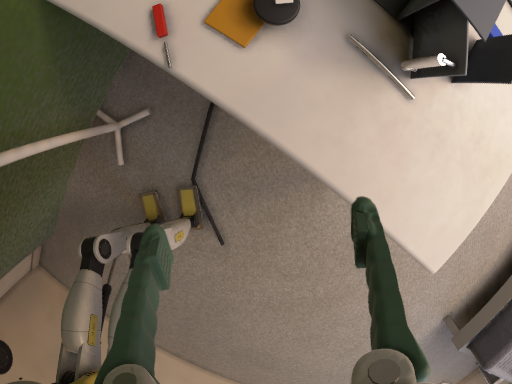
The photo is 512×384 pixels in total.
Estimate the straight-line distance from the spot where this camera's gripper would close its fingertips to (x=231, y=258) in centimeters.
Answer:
120.1

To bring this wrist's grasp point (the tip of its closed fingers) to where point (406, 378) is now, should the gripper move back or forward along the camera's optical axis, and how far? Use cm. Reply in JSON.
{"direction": "back", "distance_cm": 12.6}

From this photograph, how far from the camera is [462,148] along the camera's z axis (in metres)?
0.401

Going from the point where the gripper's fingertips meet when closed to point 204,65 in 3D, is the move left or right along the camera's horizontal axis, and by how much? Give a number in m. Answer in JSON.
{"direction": "left", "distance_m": 0.082}

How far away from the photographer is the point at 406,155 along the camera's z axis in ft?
1.349

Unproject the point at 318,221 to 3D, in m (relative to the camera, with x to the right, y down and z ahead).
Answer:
(0.304, 0.143, 1.247)

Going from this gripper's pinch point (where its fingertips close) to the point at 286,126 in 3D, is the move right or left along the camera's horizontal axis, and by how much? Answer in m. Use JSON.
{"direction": "right", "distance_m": 0.047}

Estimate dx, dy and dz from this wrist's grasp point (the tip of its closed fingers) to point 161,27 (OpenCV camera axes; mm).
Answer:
(-150, -285, 162)

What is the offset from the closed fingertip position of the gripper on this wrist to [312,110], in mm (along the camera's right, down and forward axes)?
(87, -155, 218)

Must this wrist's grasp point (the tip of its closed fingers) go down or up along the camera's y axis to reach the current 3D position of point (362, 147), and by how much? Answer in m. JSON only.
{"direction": "up", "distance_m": 0.102}

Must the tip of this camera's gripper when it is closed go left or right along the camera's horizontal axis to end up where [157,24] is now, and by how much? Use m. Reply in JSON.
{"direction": "left", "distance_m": 0.157}

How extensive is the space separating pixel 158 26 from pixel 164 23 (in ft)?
0.035

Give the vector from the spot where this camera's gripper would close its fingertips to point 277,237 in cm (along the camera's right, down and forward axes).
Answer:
(10.5, 19.7, 110.5)

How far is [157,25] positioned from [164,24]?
12 mm

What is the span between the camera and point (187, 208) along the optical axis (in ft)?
3.895

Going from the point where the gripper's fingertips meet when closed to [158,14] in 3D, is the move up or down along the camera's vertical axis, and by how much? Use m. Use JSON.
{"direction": "up", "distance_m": 0.309}

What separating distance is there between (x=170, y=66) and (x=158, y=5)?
0.110 m

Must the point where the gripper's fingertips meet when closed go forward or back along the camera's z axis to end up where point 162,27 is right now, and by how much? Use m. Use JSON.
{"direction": "forward", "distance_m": 0.162}

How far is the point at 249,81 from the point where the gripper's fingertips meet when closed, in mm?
285

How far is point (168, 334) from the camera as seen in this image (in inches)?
61.42
